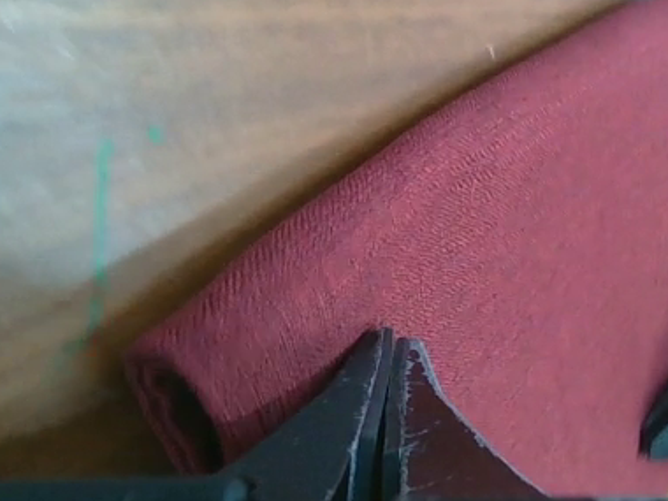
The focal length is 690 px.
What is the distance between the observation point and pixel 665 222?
0.28m

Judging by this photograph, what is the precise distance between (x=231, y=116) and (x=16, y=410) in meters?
0.06

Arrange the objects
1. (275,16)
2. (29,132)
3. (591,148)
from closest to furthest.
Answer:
(29,132), (275,16), (591,148)

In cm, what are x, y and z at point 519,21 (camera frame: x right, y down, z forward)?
(5.2, -6.4, 18.6)

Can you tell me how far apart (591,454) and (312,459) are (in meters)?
0.22

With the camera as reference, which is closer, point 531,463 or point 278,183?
point 278,183

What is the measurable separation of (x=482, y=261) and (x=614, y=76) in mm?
87

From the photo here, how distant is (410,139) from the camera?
0.495 feet

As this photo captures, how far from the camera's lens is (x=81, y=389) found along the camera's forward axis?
0.11m

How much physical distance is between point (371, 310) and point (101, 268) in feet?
0.19

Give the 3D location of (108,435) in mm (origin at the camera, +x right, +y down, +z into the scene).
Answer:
(-34, 28, 111)

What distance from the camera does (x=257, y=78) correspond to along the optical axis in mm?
123

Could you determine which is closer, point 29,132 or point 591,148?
point 29,132

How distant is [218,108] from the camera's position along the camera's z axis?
4.65 inches

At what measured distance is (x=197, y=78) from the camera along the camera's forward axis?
11.4cm

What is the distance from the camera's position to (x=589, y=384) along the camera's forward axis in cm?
25.0

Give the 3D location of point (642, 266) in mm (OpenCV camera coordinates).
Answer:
(126, 7, 266)

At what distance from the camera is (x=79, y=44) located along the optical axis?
0.328ft

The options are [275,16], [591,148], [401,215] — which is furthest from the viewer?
[591,148]

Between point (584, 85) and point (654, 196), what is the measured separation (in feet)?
0.28

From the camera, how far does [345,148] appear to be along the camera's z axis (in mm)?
141

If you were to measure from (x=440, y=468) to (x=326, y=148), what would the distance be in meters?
0.08

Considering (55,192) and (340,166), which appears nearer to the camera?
(55,192)
